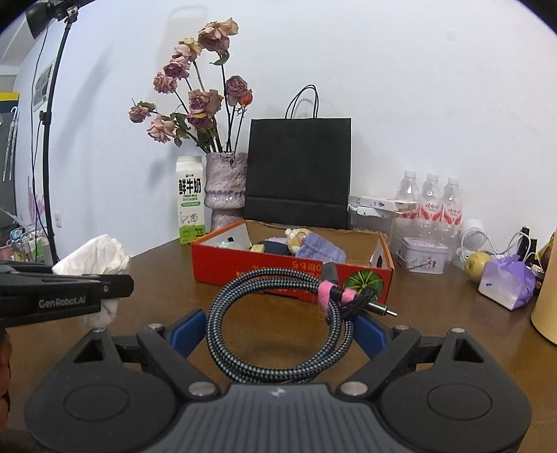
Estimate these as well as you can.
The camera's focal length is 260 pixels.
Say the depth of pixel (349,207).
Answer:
Estimated at 56.6 centimeters.
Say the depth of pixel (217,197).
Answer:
Estimated at 63.9 centimeters.
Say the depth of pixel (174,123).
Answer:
Estimated at 56.2 centimeters.
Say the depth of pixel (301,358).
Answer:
Estimated at 26.7 centimeters.
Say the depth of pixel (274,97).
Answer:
Estimated at 64.6 centimeters.
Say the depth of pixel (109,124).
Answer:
Estimated at 84.7 centimeters.
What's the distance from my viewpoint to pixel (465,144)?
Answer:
That's 51.6 centimeters.
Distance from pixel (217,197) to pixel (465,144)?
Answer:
About 68.4 centimeters, straight-line.
